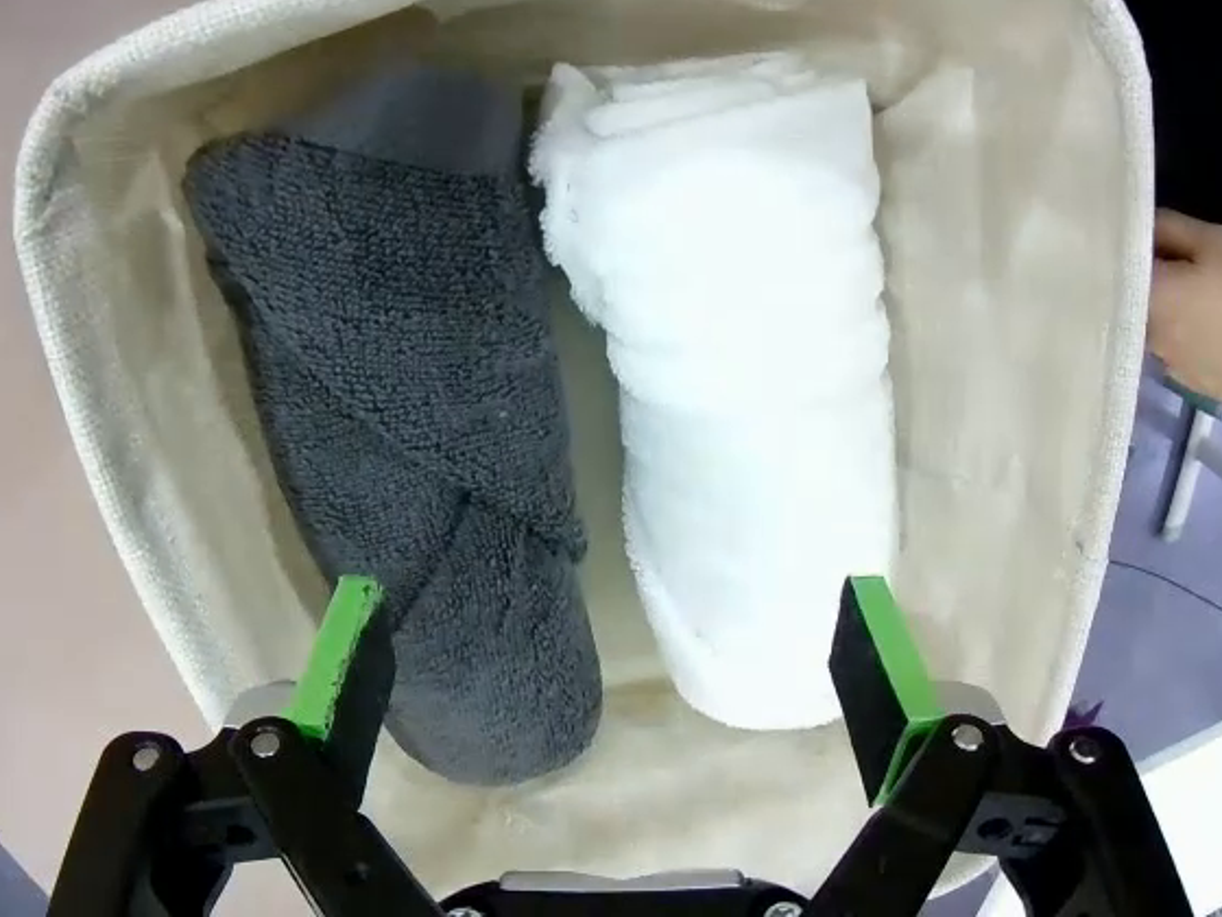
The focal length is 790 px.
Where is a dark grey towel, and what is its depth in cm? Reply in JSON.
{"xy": [404, 459], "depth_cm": 17.9}
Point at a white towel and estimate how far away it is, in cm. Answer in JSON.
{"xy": [743, 437], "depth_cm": 20.0}
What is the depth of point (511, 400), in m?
0.184
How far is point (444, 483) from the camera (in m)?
0.184
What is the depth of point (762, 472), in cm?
20.3
